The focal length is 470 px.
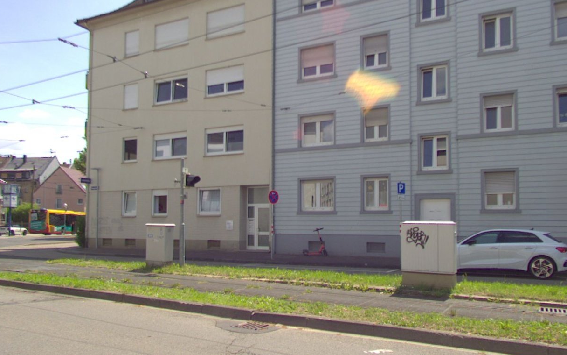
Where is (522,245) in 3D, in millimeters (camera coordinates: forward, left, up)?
(13518, -6870, -1917)

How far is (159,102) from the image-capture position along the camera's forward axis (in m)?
25.7

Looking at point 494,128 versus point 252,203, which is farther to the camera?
point 252,203

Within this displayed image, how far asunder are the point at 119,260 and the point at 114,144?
47.5ft

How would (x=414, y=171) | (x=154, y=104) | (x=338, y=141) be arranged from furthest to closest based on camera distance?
(x=154, y=104), (x=338, y=141), (x=414, y=171)

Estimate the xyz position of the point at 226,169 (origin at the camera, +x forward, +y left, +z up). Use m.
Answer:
(23.42, 2.88, 0.39)

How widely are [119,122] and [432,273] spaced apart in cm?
2159

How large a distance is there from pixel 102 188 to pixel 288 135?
1231 centimetres

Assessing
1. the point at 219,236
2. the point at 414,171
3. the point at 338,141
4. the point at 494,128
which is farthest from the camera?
the point at 219,236

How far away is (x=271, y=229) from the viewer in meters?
22.1

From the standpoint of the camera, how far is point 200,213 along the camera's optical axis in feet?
78.5

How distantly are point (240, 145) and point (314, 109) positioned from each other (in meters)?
4.07

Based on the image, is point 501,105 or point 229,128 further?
point 229,128

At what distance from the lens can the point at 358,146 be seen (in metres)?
20.5

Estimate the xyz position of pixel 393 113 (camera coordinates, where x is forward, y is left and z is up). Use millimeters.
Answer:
(19998, -4641, 2597)

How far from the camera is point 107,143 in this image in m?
27.1

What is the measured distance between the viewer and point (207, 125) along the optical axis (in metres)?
24.5

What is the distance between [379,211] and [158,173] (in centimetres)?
1230

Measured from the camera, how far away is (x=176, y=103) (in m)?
25.1

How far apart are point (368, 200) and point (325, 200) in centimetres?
197

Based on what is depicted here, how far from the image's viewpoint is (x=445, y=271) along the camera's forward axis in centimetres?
1015

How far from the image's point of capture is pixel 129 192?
26519 mm

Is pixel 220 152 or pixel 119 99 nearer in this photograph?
pixel 220 152
